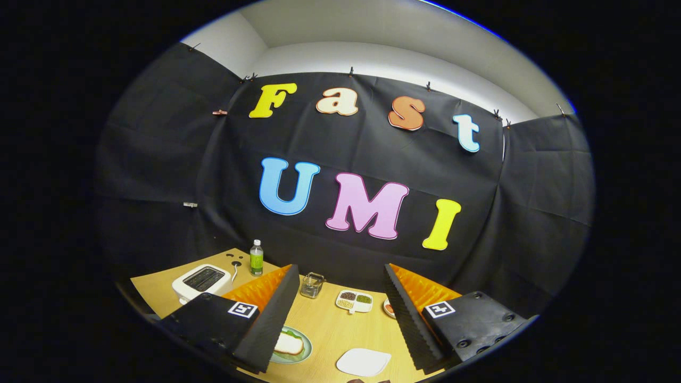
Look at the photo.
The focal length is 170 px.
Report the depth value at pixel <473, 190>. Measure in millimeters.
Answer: It's roughly 733 mm from the lens.
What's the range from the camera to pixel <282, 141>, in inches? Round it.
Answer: Pixel <282, 141> sits about 33 in away.
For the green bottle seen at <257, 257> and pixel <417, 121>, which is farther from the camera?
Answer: Pixel <417, 121> is the farther one.
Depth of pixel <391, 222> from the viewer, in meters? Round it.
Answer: 0.78 m, roughly.
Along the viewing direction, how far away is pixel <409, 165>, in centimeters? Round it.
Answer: 77 cm or so.
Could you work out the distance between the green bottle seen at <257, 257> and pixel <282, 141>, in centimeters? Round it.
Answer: roughly 67 cm
